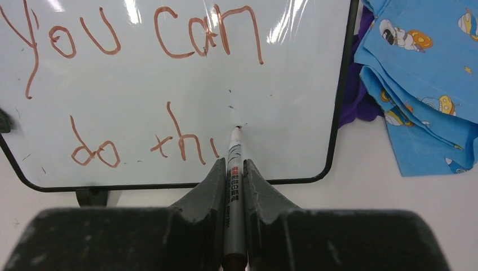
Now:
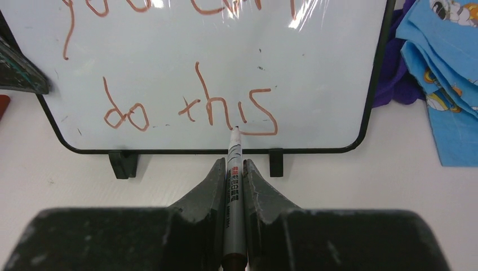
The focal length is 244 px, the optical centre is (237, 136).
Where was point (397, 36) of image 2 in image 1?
[355, 61]
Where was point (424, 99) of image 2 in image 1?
[383, 116]
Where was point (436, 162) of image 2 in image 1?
[397, 174]
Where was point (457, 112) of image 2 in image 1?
[410, 126]
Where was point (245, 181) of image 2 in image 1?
on the gripper
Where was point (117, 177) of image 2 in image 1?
hidden
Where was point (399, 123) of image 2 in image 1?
[363, 139]
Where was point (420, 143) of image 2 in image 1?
[382, 156]
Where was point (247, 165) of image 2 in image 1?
on the gripper
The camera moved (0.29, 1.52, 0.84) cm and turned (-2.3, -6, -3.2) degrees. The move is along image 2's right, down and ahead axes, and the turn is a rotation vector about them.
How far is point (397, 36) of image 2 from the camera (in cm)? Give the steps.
Match in image 1: (355, 61)
Lens distortion: small
With the camera's turn undone = (355, 61) rotated by (2.3, 6, 3.2) degrees = (395, 53)
Disparity in y = 53 - 36 = 17 px
Pixels from centre = 53 - 136 = -83 px
Depth = (focal length * move down - pixels from centre * move ahead) / disparity = (244 * 1.52 - (-83) * 0.84) / 17 = (370.88 - (-69.72)) / 17 = 440.6 / 17 = 25.9 cm
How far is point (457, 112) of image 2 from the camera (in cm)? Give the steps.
Match in image 1: (410, 126)
Lens distortion: small
With the camera's turn undone = (410, 126) rotated by (2.3, 6, 3.2) degrees = (453, 126)
Disparity in y = 126 - 112 = 14 px
Pixels from centre = 126 - 136 = -10 px
Depth = (focal length * move down - pixels from centre * move ahead) / disparity = (244 * 1.52 - (-10) * 0.84) / 14 = (370.88 - (-8.4)) / 14 = 379.28 / 14 = 27.1 cm
